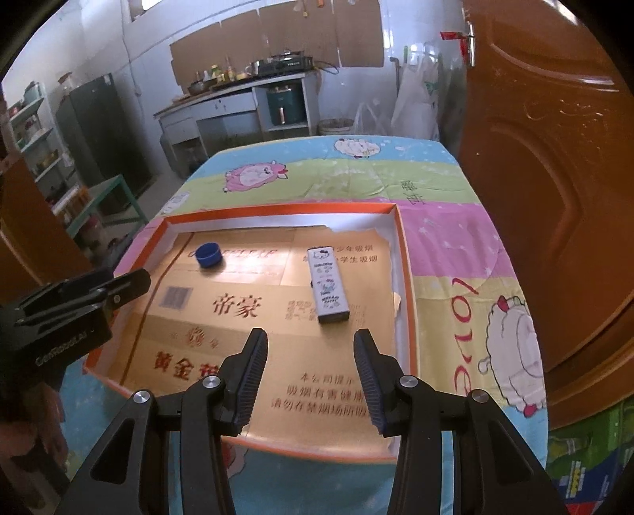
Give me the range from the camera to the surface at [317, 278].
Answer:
The camera is 210 mm from the surface at [317, 278].
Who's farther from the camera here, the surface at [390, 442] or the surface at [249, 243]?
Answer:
The more distant is the surface at [249, 243].
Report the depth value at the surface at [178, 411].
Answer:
That's 60 mm.
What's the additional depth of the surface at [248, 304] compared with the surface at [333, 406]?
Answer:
About 62 mm.
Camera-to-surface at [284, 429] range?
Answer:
Roughly 146 mm.
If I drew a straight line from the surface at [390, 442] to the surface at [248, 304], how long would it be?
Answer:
Looks like 164 mm.
